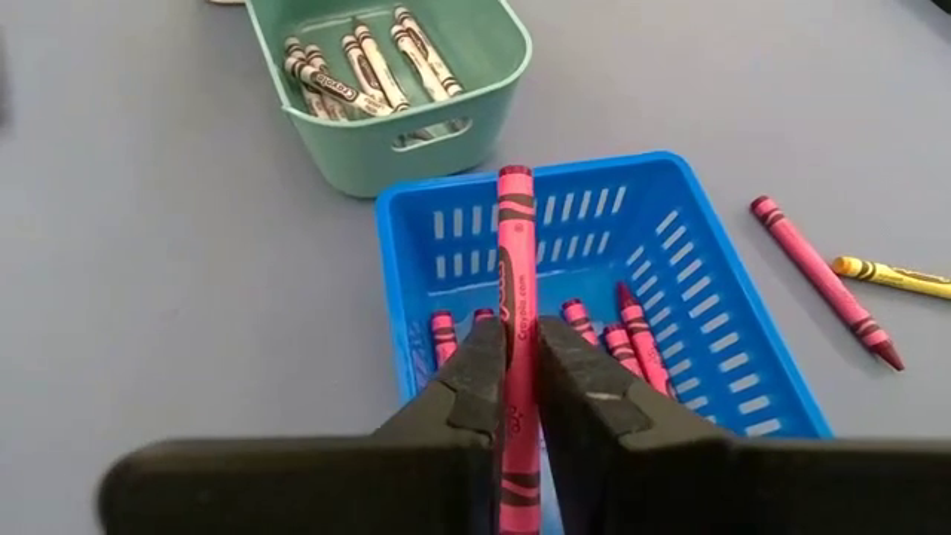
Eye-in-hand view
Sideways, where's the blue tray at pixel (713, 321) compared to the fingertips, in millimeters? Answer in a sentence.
I need to move sideways to line up with the blue tray at pixel (713, 321), and the move is 72 millimeters to the right.

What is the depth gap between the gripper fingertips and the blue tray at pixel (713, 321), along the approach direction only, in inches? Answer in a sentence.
Looking down the gripper's axis, the fingertips are behind the blue tray at pixel (713, 321) by 2.0 inches.

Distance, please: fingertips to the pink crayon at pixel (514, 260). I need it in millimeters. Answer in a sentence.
The distance separating the pink crayon at pixel (514, 260) from the fingertips is 21 millimeters.

